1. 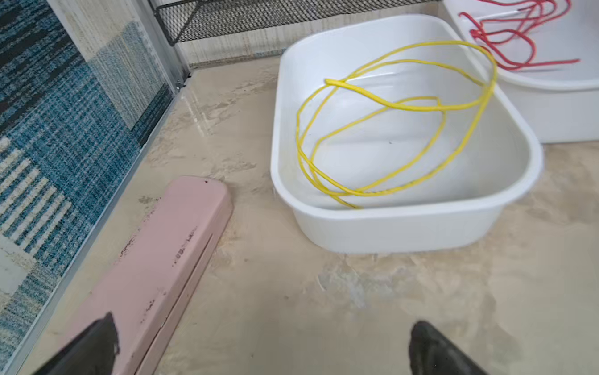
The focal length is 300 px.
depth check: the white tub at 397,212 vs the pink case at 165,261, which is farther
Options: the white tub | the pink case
the pink case
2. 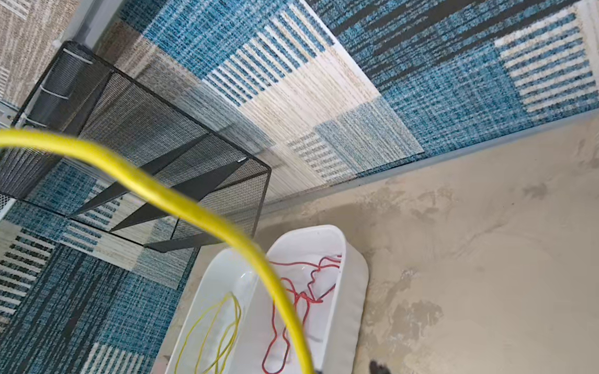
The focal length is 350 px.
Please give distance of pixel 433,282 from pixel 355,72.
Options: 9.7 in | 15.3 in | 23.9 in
9.7 in
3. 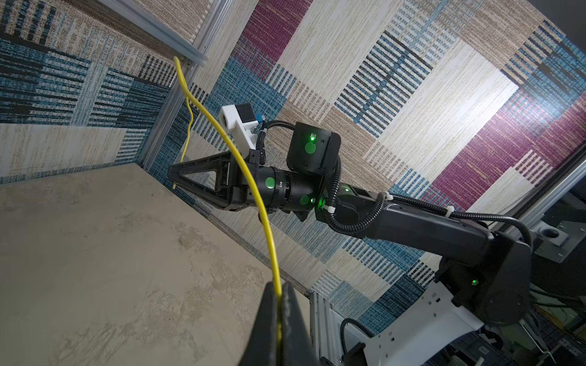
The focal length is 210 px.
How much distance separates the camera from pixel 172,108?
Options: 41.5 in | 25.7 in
25.7 in
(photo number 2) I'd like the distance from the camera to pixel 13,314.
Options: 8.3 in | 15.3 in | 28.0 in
28.0 in
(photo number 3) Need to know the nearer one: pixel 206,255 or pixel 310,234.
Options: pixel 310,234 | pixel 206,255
pixel 206,255
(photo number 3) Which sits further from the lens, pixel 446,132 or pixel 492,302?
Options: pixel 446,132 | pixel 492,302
pixel 446,132
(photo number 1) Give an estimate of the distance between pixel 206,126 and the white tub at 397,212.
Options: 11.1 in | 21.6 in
11.1 in
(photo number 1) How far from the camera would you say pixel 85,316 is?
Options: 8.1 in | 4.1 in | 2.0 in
8.1 in
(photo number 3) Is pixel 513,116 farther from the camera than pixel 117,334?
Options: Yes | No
Yes
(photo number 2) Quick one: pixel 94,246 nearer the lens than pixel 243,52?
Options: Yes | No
No
